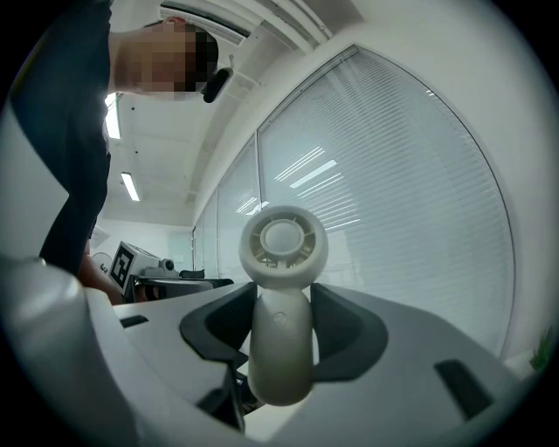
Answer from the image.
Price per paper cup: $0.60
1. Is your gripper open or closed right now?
It is closed around an object.
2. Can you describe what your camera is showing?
A white object with a round, ribbed head and a thick handle is held between two dark gripper fingers, with a person on the left and large windows with blinds in a white room behind.
3. With the surface at [272, 213] as zero, what's the depth of the surface at [258, 162]? In centimeters, please. No need to be exact. Number only.
94
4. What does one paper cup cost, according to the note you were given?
$0.60 per cup.
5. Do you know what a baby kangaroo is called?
A baby kangaroo is called a joey.
6. Quick one: depth of the surface at [296, 334]? In centimeters, please. No need to be exact. Number only.
7
7. Which sits further from the lens, the surface at [229, 165] or the white hand fan near [280, 288]?
surface at [229, 165]
8. From where this photo was taken, how far away is the surface at [299, 174]? In centimeters, please. No need to be exact. Number only.
73
